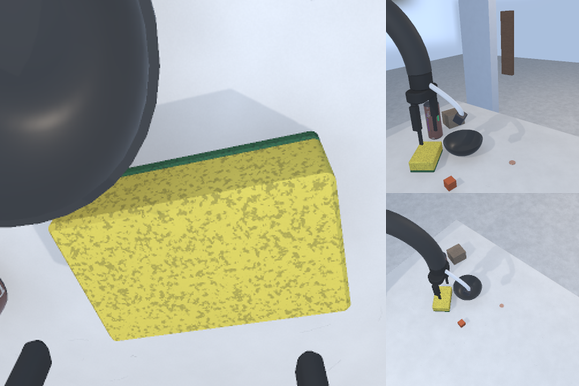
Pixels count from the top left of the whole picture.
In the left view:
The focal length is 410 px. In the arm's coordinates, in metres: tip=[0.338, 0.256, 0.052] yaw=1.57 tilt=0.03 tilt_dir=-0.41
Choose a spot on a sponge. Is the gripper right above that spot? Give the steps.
Sponge: at (212, 241)
Where the gripper would land: (188, 248)
Gap right in the picture ≈ 0.009 m
Gap up in the picture ≈ 0.004 m
Picture right, in the arm's axes = (cos(yaw), sin(yaw)) = (cos(1.57), sin(1.57)) = (0.001, 1.000)
Picture up, in the arm's axes = (-sin(yaw), cos(yaw)) = (-1.000, 0.001)
Move = gap right × picture right + gap up × picture up = 0.009 × (0.001, 1.000) + 0.004 × (-1.000, 0.001) = (-0.004, 0.009) m
Target = tip + move = (0.338, 0.256) + (-0.004, 0.009) = (0.334, 0.265) m
Distance to move = √((-0.004)² + 0.009²) = 0.010 m
Lined up (within 0.02 m)? 0.010 < 0.02, so yes
